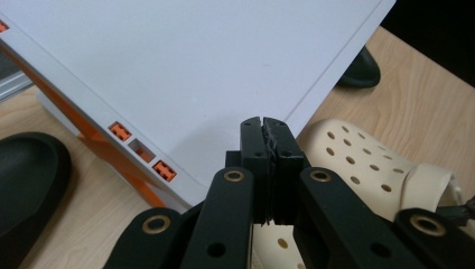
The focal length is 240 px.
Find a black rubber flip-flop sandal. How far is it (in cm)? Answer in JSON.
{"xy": [35, 159], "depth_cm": 23.4}
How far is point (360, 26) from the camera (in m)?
0.173
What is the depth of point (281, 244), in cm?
20.3
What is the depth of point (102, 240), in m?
0.232
